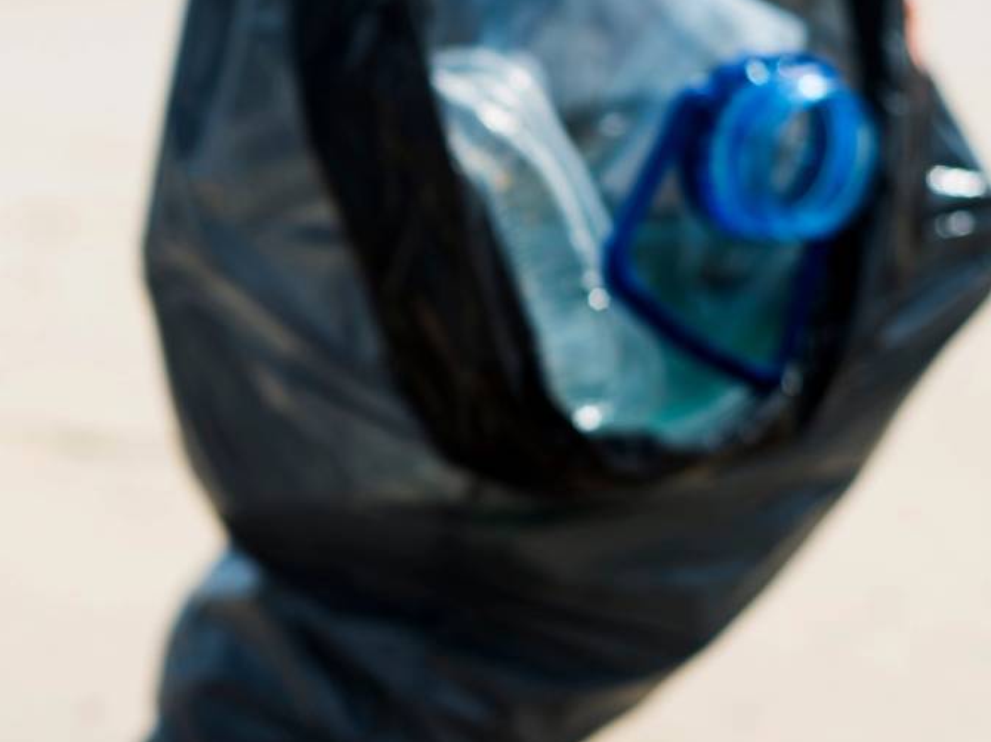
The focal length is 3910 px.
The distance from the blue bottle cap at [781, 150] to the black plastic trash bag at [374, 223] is 0.15 m.
